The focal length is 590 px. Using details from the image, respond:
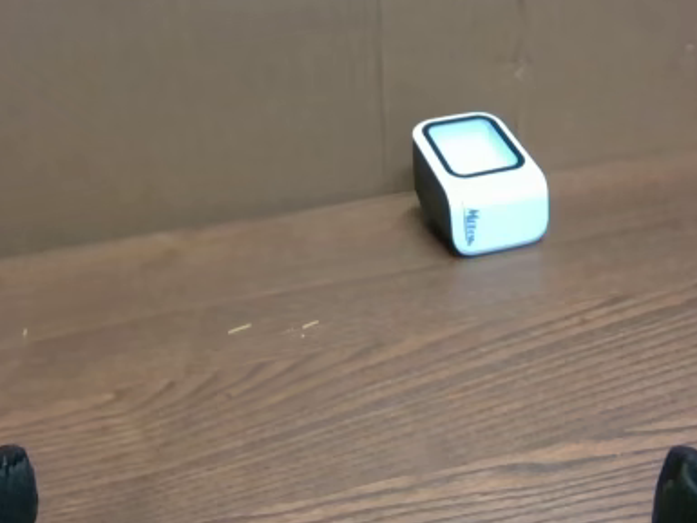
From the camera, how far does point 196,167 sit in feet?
1.945

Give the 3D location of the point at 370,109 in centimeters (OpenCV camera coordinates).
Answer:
(2.2, -15.4, 59.9)

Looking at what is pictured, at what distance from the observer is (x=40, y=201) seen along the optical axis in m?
0.580

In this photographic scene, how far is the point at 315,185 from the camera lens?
624mm

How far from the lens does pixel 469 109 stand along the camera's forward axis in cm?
61.8

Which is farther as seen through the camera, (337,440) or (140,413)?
(140,413)

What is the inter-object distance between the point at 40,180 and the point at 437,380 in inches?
17.27

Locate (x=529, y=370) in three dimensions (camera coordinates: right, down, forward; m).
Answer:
(0.115, 0.069, 0.373)

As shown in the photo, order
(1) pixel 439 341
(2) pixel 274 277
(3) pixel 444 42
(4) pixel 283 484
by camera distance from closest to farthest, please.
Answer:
(4) pixel 283 484
(1) pixel 439 341
(2) pixel 274 277
(3) pixel 444 42

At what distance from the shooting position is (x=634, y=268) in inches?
18.41

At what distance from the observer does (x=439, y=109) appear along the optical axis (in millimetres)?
612

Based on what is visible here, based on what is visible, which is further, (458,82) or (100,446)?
(458,82)

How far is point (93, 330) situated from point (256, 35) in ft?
0.991

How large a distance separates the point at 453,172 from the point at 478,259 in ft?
0.250

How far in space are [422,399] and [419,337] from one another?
0.062 m

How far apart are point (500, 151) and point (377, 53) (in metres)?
0.160

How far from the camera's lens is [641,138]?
671 mm

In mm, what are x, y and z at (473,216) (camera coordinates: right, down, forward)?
(102, -37, 487)

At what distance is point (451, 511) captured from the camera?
0.286 metres

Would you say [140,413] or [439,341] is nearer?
[140,413]

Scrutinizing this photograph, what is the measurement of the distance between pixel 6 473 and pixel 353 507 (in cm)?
23.3

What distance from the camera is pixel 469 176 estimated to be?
0.493m

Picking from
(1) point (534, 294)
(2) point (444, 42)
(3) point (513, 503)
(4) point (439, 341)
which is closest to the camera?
(3) point (513, 503)
